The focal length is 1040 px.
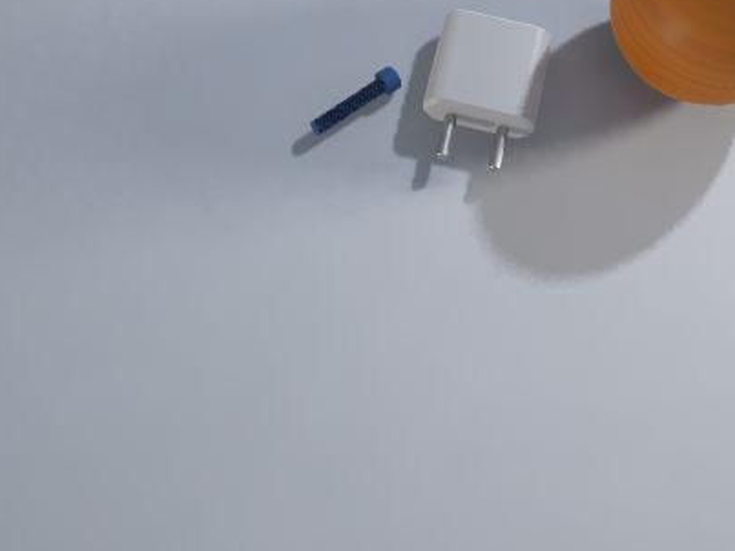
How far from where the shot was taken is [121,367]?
34.3cm

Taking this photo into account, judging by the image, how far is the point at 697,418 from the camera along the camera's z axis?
35.0cm

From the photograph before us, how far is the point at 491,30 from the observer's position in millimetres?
380

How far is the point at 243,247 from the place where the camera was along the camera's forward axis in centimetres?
36.0

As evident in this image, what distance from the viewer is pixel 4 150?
367mm

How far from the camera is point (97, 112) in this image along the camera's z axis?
0.375m

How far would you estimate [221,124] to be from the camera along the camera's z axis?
0.376 metres

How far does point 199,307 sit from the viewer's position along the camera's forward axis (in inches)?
13.86

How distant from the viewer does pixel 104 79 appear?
0.379m
